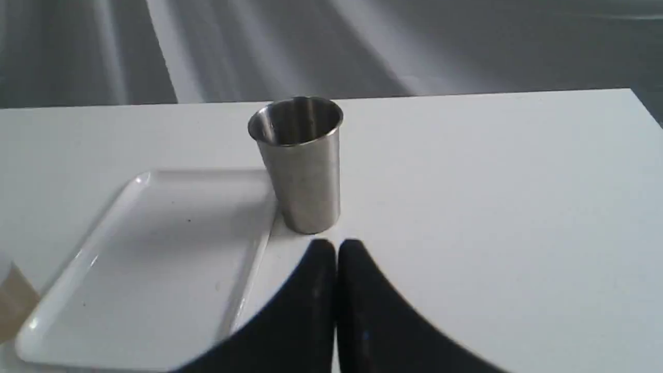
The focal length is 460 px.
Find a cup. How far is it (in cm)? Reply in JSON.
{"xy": [301, 163], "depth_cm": 41.7}
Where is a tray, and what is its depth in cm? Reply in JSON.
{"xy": [155, 258], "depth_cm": 47.7}
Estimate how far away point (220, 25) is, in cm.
95.5
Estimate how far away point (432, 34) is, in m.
0.981
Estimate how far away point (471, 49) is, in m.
1.005
